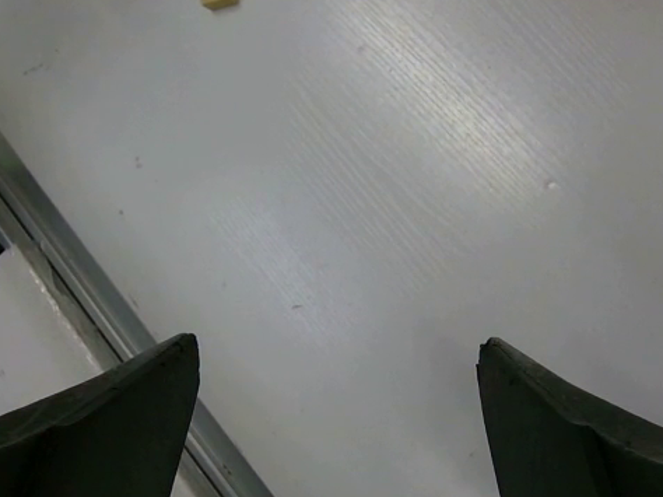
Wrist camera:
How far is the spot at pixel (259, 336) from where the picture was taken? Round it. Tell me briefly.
The spot at pixel (259, 336) sits 0.38 m from the camera.
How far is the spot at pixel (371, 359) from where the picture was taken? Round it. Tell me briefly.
The spot at pixel (371, 359) sits 0.35 m from the camera.
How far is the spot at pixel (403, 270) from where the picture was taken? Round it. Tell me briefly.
The spot at pixel (403, 270) sits 0.34 m from the camera.
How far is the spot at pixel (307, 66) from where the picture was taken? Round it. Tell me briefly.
The spot at pixel (307, 66) sits 0.36 m from the camera.
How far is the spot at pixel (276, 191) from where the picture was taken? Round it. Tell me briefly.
The spot at pixel (276, 191) sits 0.37 m from the camera.
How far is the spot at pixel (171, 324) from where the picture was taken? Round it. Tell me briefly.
The spot at pixel (171, 324) sits 0.41 m from the camera.
